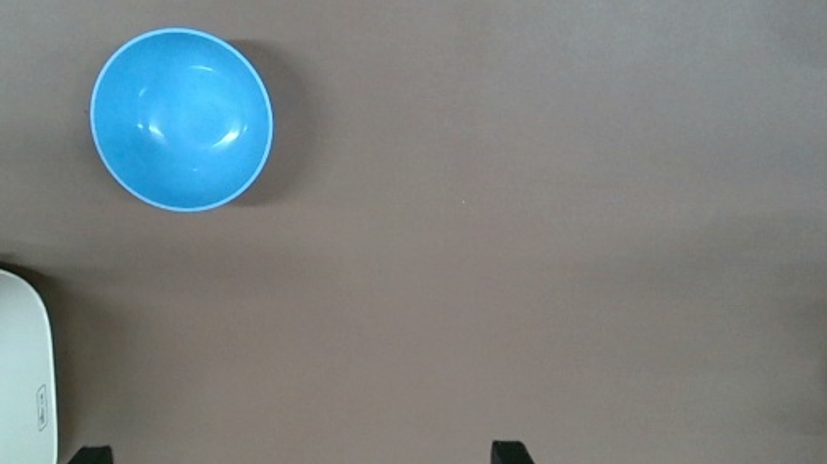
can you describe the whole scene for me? it's a view looking down at a mostly bare, plain surface with an empty bowl near the top left. a smooth object with rounded corners is partly cut off at the left edge, and two gripper tips poke in along the bottom.
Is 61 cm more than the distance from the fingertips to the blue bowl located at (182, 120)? yes
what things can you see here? there's a round bowl, part of a white object with rounded corners, and two dark gripper tips at the bottom edge.
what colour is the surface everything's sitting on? greyish brown
